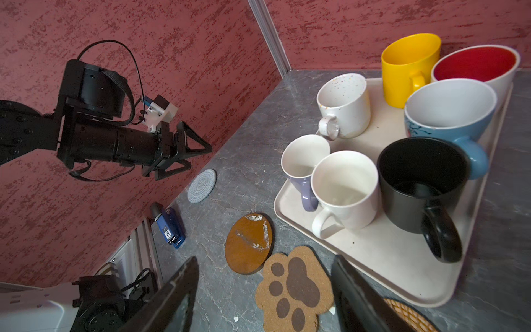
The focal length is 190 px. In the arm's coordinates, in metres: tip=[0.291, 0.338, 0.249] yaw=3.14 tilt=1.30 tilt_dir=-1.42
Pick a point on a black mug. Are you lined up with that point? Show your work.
Black mug: pixel (422, 178)
Where the gripper would land, going straight down: (350, 323)
Offset right in the picture: about 0.156 m
Offset up in the picture: about 0.143 m
Picture right, in the arm's axes = (cos(yaw), sin(yaw)) = (cos(3.14), sin(3.14)) = (-1.000, 0.002)
Picture up, in the arm's axes = (-sin(yaw), cos(yaw)) = (-0.002, -1.000)
Move = offset right * picture right + offset up * picture up = 0.156 * (-1.000, 0.002) + 0.143 * (-0.002, -1.000) = (-0.156, -0.143) m
New position = tip + move = (0.291, 0.338) + (-0.156, -0.143) = (0.135, 0.195) m
Distance to move = sqrt((-0.156)^2 + (-0.143)^2) = 0.212 m
Lined up (within 0.02 m)? 0.212 >= 0.02, so no
